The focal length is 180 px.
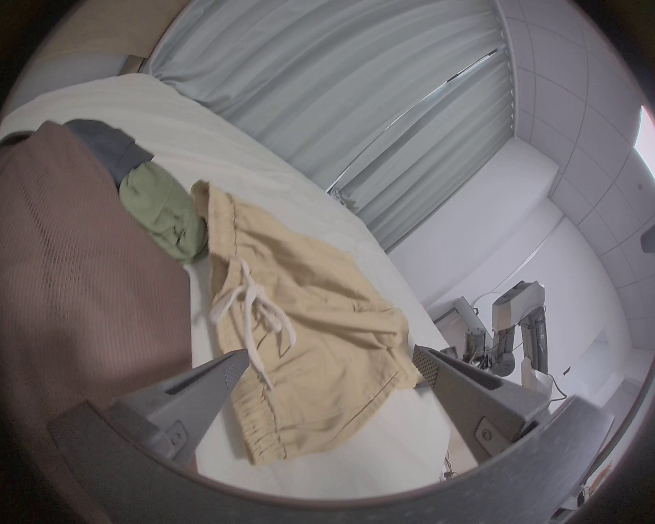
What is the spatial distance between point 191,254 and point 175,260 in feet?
0.083

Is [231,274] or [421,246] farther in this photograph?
[421,246]

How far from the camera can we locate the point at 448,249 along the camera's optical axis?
192.2cm

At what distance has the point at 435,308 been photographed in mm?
2189

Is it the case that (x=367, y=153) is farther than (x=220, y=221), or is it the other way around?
(x=367, y=153)

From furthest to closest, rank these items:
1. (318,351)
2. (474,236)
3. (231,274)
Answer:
(474,236) > (318,351) > (231,274)

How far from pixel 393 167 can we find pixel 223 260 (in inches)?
62.22

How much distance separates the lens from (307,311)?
0.685 feet

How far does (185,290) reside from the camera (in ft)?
0.432

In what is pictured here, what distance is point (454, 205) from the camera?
1.897 metres

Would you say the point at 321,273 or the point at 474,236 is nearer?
the point at 321,273

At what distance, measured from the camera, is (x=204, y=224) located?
17.8 cm

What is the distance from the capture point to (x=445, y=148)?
132.4 cm

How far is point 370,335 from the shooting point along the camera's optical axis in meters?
0.279

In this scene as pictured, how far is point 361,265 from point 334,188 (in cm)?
96.9

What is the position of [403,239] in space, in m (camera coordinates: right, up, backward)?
(1.010, 0.304, -2.239)

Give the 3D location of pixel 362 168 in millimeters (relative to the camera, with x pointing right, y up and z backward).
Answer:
(276, 748, -1296)

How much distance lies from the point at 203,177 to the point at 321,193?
899 mm

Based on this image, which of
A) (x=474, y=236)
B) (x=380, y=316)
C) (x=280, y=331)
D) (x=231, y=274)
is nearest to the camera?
(x=231, y=274)

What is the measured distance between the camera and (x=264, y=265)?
19.8cm

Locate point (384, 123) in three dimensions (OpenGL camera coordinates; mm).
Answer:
(409, 988, -1031)

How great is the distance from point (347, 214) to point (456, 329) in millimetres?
2250

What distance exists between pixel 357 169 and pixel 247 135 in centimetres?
83.6
